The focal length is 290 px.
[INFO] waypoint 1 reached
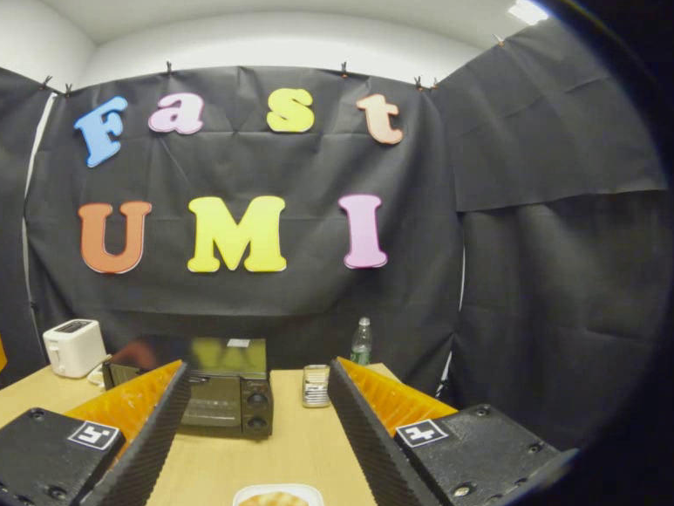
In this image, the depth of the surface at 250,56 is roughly 100 cm.
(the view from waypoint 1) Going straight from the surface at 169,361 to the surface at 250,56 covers 146 cm.
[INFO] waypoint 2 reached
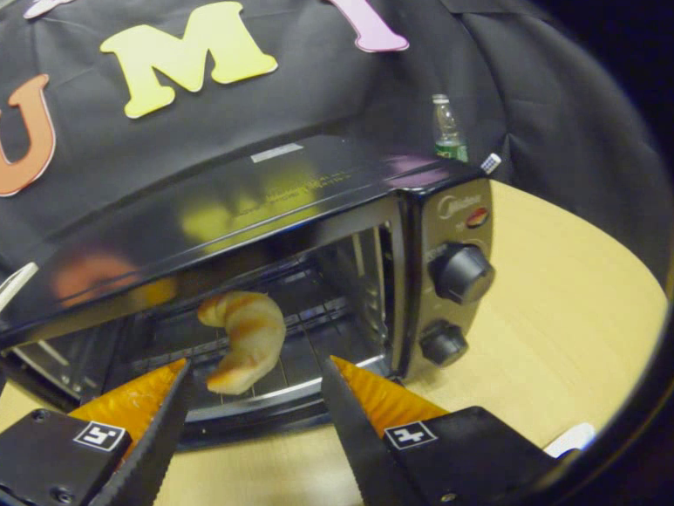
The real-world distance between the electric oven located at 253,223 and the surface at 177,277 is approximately 4 cm.
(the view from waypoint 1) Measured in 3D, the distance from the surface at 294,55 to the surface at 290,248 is 111 cm.
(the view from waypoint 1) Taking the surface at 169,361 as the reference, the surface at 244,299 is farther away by 49 cm.
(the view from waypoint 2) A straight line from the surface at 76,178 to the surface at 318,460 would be 69 cm long.
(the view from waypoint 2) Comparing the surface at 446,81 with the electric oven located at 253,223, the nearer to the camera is the electric oven located at 253,223.
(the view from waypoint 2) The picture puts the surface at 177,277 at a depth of 10 cm.
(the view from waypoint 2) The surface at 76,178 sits 38 cm from the camera.
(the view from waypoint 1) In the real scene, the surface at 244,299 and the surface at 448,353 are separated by 98 cm, point to point.
